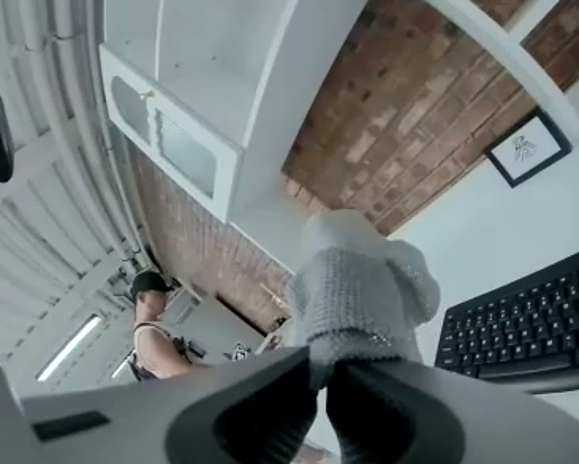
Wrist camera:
If I'm looking through this camera, how far away is the surface at [530, 198]? Round it.
=> ~32 centimeters
How distant is the surface at [174, 209] from the surface at [443, 391]? Round it.
=> ~207 centimeters
Of the surface at [189, 227] and the surface at [189, 87], which lies nearer to the camera?
=> the surface at [189, 87]
Which object has the greater depth, the surface at [443, 391] or the surface at [174, 209]?
=> the surface at [174, 209]
In this picture, how far from the camera is the surface at [527, 331]? Round it.
=> ~18 centimeters
What's the camera's distance to the surface at [537, 108]? Round it.
=> ~28 centimeters
Give an estimate of the distance between the surface at [537, 108] and the surface at [527, 331]. Round it.
=> ~41 centimeters
